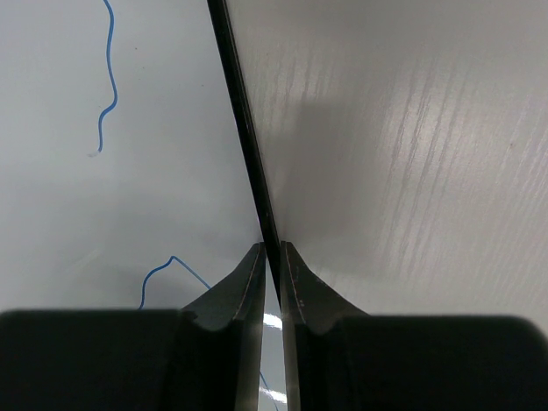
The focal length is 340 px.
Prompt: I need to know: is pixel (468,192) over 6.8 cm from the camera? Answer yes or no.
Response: yes

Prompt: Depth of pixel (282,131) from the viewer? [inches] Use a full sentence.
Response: The distance from the camera to pixel (282,131) is 5.1 in.

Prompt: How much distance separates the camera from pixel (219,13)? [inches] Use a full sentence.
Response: Measured from the camera, pixel (219,13) is 4.6 in away.

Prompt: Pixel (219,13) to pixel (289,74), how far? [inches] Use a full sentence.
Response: From pixel (219,13) to pixel (289,74) it is 1.2 in.

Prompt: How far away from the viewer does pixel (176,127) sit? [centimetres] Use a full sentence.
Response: From where the picture was taken, pixel (176,127) is about 13.8 cm away.

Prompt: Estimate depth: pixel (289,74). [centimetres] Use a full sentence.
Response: From the viewpoint of this photo, pixel (289,74) is 12.3 cm away.

